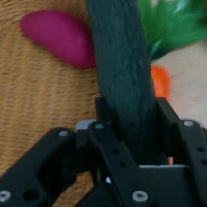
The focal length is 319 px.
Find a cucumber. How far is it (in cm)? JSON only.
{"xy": [117, 48], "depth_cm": 17.5}
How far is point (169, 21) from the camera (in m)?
0.329
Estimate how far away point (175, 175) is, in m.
0.114
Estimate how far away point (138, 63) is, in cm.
17.4
